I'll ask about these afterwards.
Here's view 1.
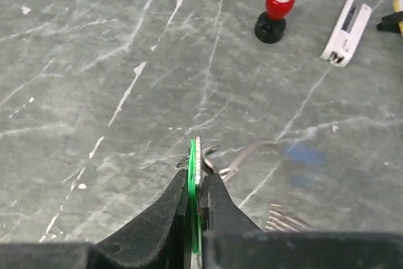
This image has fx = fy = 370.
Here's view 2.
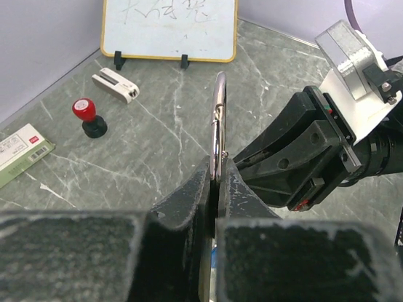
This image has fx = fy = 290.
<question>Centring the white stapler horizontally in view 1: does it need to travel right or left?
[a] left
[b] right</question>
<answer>a</answer>
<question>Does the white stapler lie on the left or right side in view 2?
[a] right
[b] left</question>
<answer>b</answer>
